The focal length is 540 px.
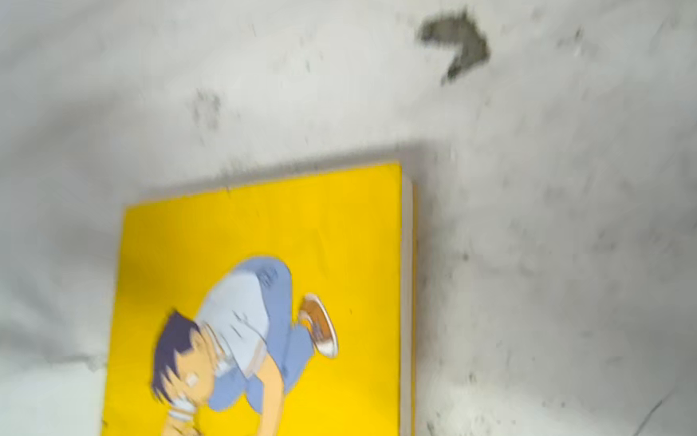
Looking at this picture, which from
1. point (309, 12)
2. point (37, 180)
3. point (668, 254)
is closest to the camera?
point (668, 254)

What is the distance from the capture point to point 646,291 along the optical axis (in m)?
0.171

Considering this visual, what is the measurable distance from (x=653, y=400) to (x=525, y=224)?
0.065 metres

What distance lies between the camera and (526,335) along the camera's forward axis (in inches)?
7.15

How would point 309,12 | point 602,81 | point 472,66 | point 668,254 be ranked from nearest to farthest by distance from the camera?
point 668,254, point 602,81, point 472,66, point 309,12

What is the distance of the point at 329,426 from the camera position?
0.183 m

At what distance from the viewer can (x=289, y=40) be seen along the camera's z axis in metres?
0.252

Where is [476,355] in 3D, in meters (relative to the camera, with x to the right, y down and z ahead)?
(0.044, 0.046, 0.186)

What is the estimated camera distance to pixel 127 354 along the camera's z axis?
0.232 metres

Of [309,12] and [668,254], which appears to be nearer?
[668,254]

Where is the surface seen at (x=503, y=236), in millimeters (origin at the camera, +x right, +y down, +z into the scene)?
(55, 7, 193)

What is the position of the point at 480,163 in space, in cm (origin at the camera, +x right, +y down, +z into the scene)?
(4.8, -1.8, 20.2)

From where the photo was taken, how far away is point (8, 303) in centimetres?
29.1

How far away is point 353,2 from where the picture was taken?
24.2 cm

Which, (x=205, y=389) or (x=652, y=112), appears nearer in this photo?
(x=652, y=112)

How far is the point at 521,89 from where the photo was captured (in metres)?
0.203

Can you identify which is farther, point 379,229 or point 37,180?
point 37,180

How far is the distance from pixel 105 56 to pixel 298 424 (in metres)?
0.224

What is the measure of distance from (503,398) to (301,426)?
0.233 ft

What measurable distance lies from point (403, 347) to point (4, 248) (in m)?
0.249

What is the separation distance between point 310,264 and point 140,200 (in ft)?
0.378

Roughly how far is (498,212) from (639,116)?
0.174 ft

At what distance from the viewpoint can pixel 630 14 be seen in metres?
0.194
